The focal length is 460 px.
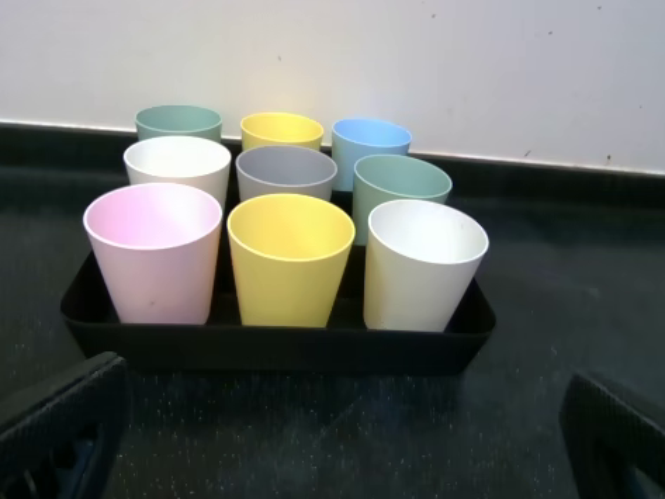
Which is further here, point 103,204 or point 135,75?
point 135,75

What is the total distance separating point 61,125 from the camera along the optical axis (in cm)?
44.2

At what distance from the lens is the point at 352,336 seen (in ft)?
0.860

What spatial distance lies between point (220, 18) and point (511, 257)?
1.121ft

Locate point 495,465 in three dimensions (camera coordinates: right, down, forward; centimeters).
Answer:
(8.8, 11.7, 24.6)

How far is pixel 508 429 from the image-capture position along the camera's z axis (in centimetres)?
26.7

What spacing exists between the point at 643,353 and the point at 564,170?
0.770 ft

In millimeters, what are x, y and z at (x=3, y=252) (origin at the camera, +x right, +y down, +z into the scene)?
(-259, 2, 350)

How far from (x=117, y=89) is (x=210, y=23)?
109mm

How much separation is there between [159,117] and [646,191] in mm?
531

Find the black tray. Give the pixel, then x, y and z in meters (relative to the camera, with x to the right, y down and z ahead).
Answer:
[276,347], at (-0.033, 0.058, 0.266)

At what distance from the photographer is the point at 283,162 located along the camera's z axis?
343 mm

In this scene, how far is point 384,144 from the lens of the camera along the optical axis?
43.2 cm

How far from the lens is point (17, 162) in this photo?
45.3 cm

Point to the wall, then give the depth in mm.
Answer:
[515, 66], 451 mm

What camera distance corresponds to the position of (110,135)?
44.5 centimetres

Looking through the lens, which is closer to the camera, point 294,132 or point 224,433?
point 224,433

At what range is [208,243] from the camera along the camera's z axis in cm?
25.1

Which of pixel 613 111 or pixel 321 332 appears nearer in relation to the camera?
pixel 321 332
